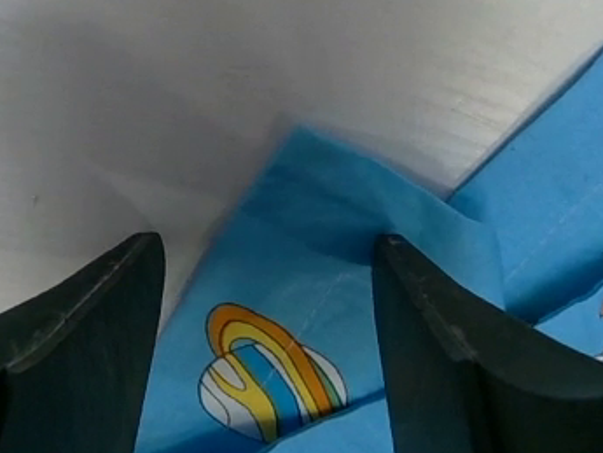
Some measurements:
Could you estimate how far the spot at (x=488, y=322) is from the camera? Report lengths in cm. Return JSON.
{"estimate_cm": 9.5}

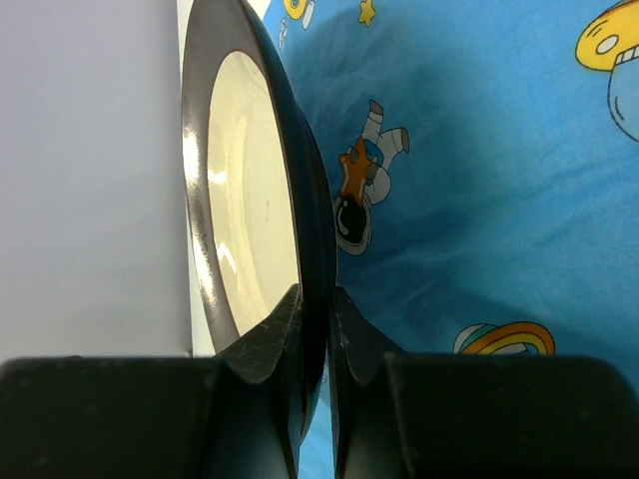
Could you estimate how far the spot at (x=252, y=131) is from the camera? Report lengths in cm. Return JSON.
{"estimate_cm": 22.3}

